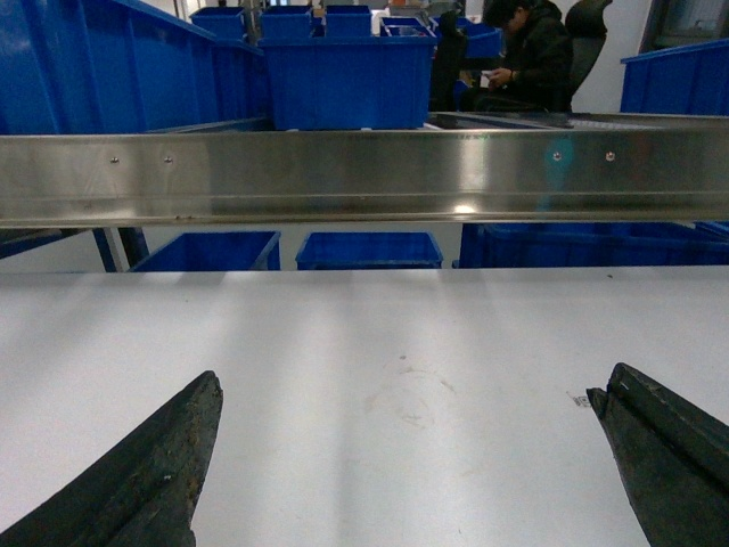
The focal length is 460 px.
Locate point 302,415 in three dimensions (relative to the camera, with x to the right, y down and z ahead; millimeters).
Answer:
(-61, 106, 374)

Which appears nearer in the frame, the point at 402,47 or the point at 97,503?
the point at 97,503

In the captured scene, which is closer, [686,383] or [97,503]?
[97,503]

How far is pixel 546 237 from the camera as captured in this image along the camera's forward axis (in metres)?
0.856

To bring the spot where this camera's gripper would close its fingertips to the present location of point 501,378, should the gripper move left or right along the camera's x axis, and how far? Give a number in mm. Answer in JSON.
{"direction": "right", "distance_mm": 103}

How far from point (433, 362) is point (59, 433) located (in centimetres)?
31.5

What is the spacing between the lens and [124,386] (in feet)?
1.334

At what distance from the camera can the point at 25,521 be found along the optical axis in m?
0.062

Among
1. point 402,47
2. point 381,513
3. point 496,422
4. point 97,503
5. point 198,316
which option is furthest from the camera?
point 402,47

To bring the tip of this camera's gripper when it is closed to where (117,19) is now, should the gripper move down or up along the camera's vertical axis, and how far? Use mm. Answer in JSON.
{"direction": "up", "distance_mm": 328}

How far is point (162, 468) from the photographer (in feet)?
0.250

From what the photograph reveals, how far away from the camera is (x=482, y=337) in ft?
1.520

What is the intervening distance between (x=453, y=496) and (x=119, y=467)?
0.281m

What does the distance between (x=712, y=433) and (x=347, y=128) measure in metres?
0.948

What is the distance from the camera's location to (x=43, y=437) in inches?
14.12

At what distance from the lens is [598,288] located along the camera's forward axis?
1.797ft

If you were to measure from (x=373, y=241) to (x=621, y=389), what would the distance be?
1.440 meters

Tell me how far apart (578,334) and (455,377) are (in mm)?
151

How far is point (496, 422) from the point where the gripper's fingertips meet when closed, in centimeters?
29.4

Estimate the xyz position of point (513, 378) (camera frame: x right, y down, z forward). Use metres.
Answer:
(0.121, 0.084, 0.410)

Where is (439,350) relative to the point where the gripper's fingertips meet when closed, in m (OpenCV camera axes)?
(0.052, 0.041, 0.346)

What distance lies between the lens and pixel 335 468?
33.0 cm

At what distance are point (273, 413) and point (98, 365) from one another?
0.622ft

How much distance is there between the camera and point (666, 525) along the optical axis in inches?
3.42

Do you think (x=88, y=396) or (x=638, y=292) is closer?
(x=88, y=396)

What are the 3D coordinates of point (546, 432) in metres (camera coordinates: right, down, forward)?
(0.132, 0.115, 0.357)

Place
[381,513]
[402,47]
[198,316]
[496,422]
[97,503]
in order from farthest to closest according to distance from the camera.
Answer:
[402,47] → [198,316] → [496,422] → [381,513] → [97,503]
